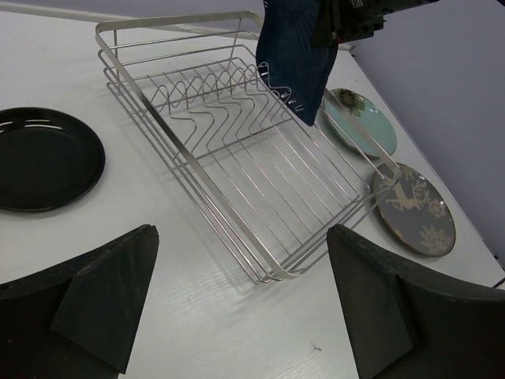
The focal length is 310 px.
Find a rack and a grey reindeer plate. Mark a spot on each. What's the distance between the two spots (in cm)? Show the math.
Rack: pixel (267, 178), depth ≈ 52.1 cm
Grey reindeer plate: pixel (413, 208), depth ≈ 63.9 cm
Gap across the image ≈ 31.4 cm
Depth gap = 63.9 - 52.1 = 11.8 cm
Total distance = √(gap across the image² + depth gap²) = √(31.4² + 11.8²) = 33.5 cm
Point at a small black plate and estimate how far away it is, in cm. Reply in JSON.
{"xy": [51, 153], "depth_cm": 38.6}
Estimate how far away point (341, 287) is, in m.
0.13
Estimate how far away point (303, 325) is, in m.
0.42
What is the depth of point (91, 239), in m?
0.36
